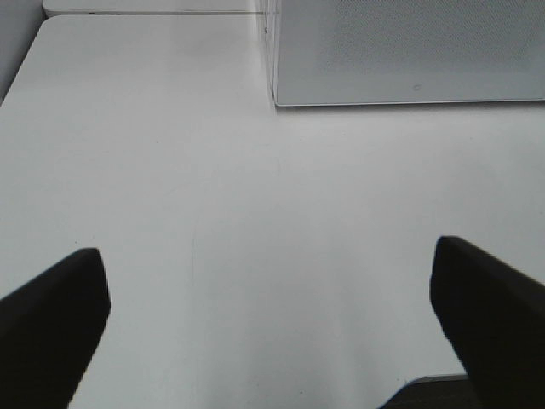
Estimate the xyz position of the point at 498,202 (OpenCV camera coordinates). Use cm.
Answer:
(24.7, 1.8, 45.9)

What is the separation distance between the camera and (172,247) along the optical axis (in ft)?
1.343

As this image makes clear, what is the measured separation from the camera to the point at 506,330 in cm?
9.0

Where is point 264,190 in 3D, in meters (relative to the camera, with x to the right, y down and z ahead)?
(-0.007, 0.005, 0.459)

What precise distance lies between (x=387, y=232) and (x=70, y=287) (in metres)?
0.369

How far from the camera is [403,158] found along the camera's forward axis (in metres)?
0.495

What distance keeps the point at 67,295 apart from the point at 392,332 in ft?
1.054

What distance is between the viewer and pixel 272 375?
33.8cm

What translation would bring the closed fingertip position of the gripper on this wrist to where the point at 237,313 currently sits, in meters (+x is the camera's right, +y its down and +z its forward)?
(-0.029, 0.080, 0.248)

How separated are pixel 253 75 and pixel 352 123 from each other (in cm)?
15.9

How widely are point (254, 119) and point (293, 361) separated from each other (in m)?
0.297

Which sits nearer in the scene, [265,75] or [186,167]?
[186,167]

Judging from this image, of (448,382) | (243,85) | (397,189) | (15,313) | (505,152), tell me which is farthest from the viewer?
(243,85)

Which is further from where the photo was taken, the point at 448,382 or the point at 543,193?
the point at 543,193

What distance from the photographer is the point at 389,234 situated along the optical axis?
42.7 cm

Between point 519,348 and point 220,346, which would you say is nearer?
point 519,348

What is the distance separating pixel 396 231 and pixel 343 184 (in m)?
0.077

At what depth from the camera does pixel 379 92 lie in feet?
1.710

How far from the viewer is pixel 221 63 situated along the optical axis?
607 mm

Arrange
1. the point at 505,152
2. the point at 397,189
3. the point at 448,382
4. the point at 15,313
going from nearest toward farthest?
the point at 15,313, the point at 448,382, the point at 397,189, the point at 505,152

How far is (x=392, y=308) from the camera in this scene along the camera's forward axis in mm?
378

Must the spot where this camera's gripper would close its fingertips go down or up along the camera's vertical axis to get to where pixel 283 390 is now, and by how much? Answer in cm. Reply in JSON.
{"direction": "down", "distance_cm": 12.9}

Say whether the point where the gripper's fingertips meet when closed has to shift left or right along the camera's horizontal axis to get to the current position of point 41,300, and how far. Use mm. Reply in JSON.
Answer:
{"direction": "left", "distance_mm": 49}

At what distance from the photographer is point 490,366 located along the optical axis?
0.316 feet

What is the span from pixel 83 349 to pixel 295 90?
0.432 metres

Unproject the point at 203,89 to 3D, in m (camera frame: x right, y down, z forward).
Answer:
(-0.091, -0.129, 0.567)

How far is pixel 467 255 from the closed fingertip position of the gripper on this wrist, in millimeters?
53
